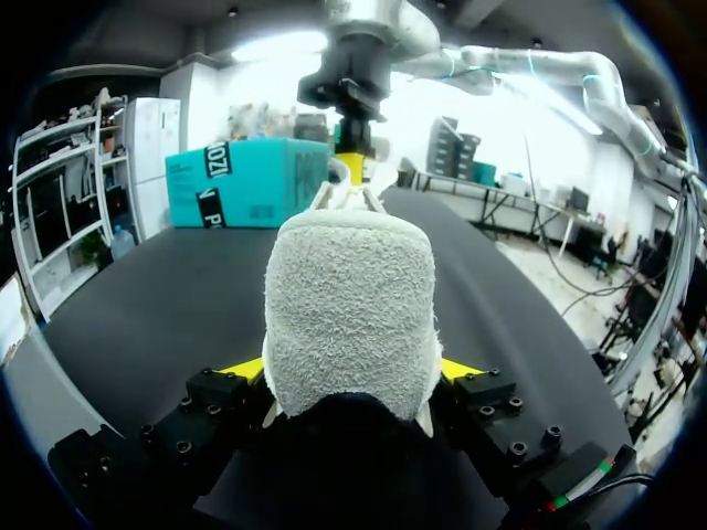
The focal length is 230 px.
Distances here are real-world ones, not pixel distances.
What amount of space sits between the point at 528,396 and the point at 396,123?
125.68 inches

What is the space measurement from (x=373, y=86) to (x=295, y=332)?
262 mm

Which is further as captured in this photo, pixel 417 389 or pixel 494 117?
pixel 494 117

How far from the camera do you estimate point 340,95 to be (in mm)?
188

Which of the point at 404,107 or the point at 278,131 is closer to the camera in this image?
the point at 404,107

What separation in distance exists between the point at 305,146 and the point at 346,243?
0.445m

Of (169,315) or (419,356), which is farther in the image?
(169,315)

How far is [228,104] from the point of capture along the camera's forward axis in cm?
247.1

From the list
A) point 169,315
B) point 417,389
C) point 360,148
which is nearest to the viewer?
point 417,389

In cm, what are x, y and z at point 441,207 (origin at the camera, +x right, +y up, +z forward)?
(26.6, 19.2, 65.3)

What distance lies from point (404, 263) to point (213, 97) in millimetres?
4087

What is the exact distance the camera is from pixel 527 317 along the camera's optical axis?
0.675 ft

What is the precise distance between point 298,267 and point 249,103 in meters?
3.743

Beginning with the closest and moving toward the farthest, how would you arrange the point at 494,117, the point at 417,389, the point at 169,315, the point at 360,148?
the point at 417,389 < the point at 169,315 < the point at 360,148 < the point at 494,117

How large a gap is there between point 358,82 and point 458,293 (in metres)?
0.257

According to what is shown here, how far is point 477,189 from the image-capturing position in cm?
290.4

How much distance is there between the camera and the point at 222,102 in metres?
2.443

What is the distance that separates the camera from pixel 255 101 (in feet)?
8.140

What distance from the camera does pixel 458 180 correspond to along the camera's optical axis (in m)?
2.423

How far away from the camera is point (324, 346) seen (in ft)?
0.202

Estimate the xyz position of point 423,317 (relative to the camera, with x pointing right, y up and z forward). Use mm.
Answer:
(21, -14, 67)

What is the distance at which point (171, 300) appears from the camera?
0.626 ft

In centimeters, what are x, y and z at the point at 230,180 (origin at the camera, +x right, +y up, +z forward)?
(-21.4, 15.6, 34.4)
